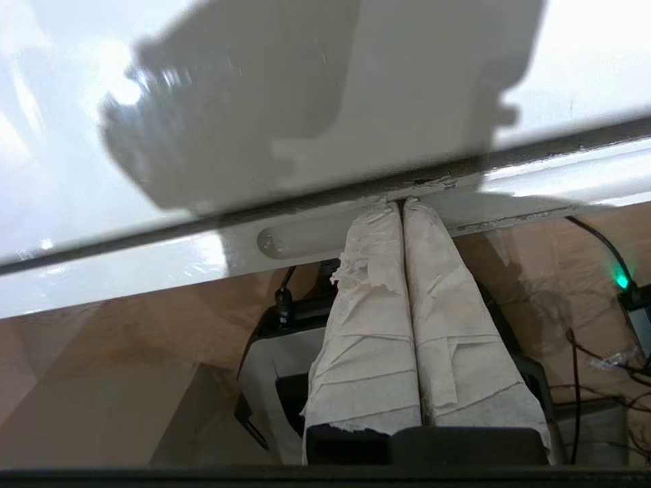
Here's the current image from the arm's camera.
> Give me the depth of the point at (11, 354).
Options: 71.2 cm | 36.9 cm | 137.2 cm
137.2 cm
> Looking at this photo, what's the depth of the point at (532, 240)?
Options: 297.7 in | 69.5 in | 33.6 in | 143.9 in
33.6 in
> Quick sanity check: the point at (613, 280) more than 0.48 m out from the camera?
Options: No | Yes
Yes
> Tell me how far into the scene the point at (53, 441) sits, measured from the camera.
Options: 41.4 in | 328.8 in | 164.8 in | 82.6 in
41.4 in
